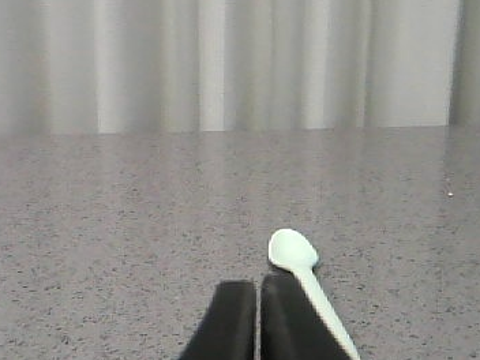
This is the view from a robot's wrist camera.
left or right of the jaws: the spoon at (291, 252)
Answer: right
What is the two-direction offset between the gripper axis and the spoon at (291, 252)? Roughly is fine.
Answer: 3 centimetres right; 15 centimetres down
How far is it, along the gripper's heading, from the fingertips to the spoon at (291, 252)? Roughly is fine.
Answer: 29 centimetres
